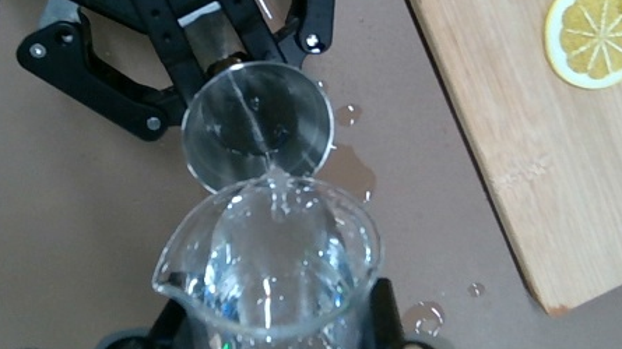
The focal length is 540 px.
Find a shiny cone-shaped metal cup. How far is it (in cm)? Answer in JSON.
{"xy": [260, 115], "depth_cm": 16.3}
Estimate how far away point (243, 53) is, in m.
0.17
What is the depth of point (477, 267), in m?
0.32
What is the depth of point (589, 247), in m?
0.31
